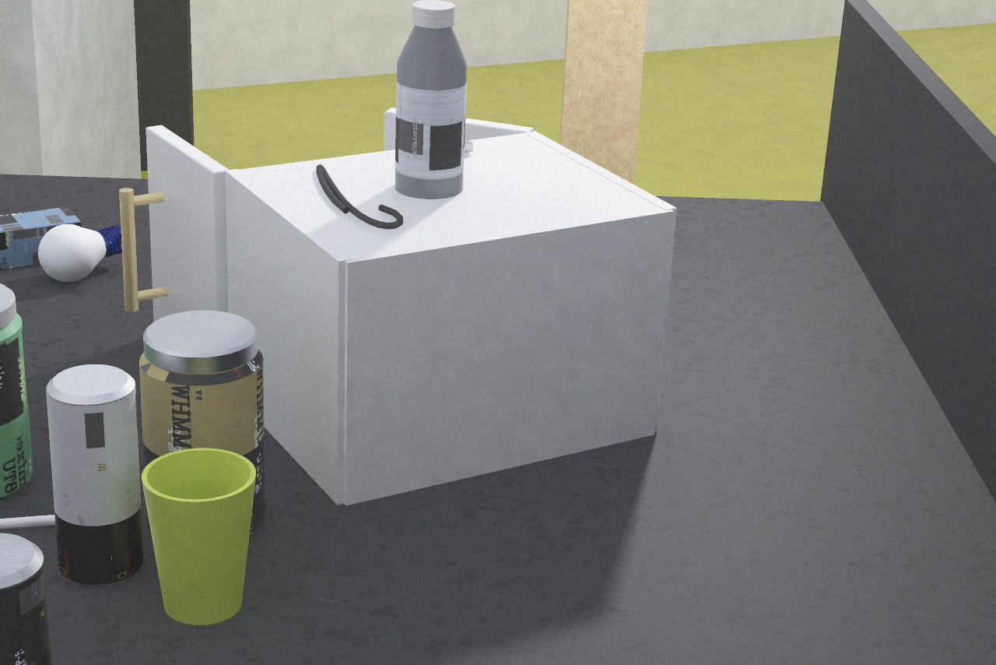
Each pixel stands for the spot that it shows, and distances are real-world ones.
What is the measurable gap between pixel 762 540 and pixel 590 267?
0.23 metres

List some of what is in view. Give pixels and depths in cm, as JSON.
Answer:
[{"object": "can", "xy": [96, 474], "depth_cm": 105.3}]

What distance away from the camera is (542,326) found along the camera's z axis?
122.6cm

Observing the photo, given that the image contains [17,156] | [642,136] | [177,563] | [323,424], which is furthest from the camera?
[642,136]

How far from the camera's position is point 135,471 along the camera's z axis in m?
1.07

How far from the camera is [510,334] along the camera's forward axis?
121.4cm

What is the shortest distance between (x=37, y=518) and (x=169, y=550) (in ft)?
0.53

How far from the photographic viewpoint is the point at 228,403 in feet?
3.60

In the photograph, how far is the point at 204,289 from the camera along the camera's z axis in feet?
4.39

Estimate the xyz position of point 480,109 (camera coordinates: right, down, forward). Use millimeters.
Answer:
(-45, -570, 4436)

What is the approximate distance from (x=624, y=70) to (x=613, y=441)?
1080 millimetres

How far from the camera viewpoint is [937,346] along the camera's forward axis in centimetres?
139.9

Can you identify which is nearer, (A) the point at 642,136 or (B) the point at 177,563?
(B) the point at 177,563

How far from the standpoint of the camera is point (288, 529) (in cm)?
116.6

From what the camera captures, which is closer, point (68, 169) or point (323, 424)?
point (323, 424)

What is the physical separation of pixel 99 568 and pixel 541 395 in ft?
1.12

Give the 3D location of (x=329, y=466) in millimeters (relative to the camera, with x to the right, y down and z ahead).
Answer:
(-117, 93, 1200)

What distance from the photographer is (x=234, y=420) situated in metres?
1.10
